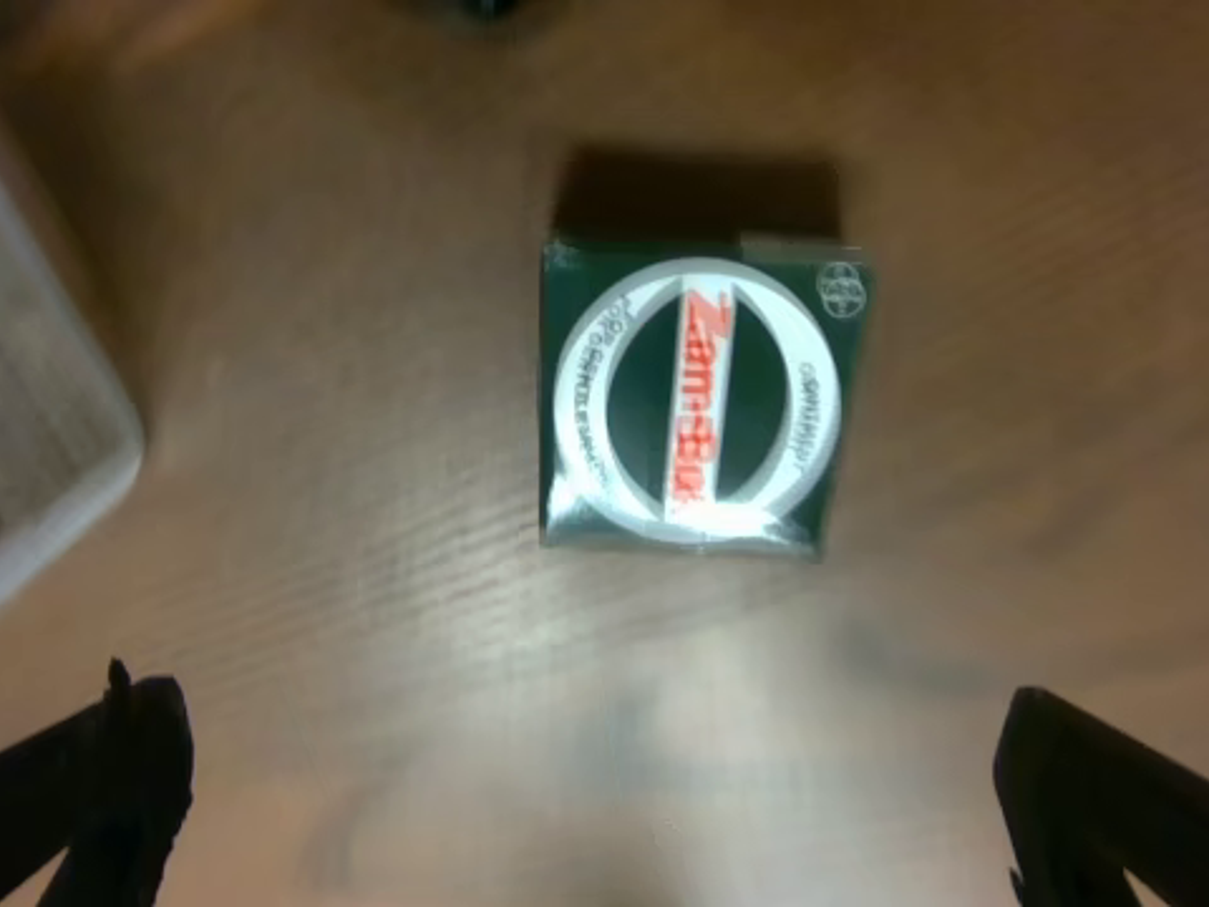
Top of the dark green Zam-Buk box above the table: 2.8 cm.
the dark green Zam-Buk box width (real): 5.9 cm.
